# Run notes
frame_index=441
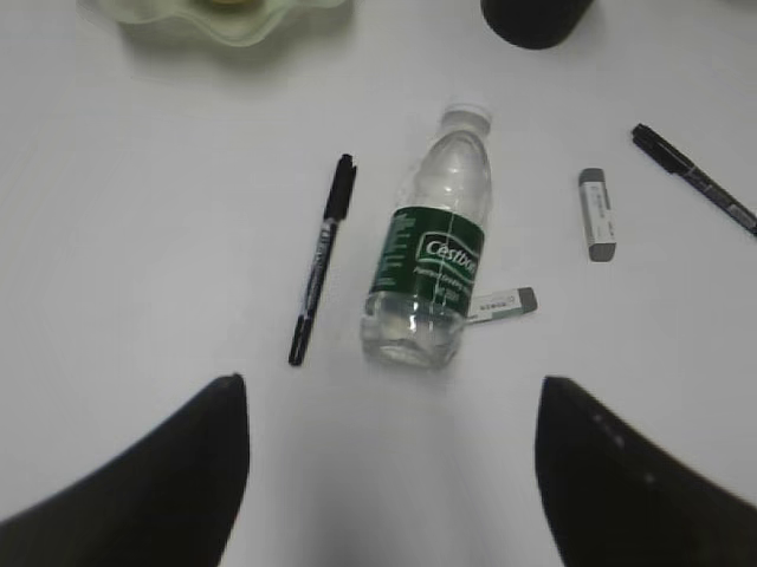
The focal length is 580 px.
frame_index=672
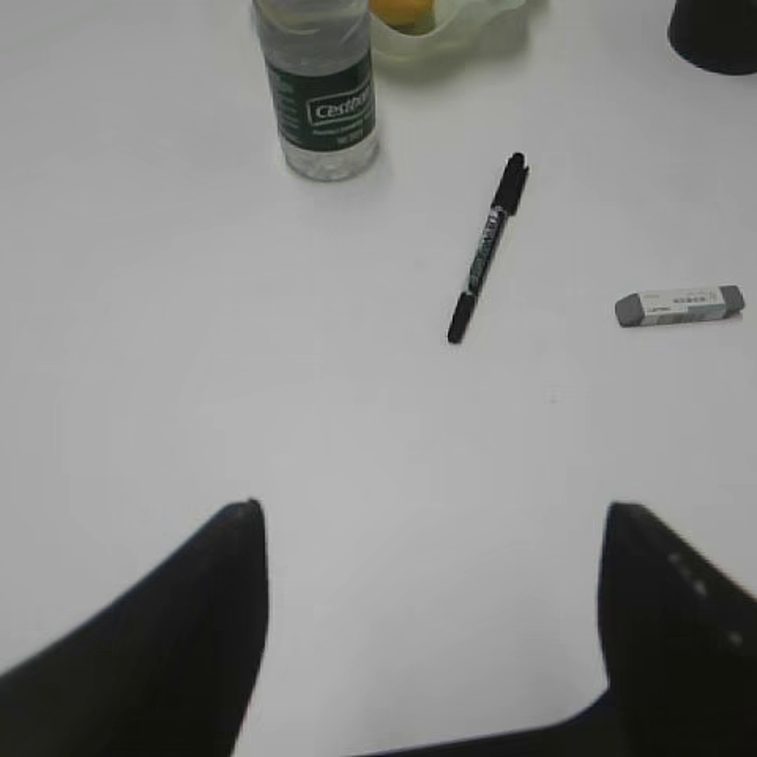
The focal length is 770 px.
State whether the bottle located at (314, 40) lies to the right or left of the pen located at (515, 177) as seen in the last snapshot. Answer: Left
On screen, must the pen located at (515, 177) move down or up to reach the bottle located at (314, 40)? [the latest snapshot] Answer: Up
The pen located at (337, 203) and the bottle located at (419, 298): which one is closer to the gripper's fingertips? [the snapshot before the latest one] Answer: The bottle
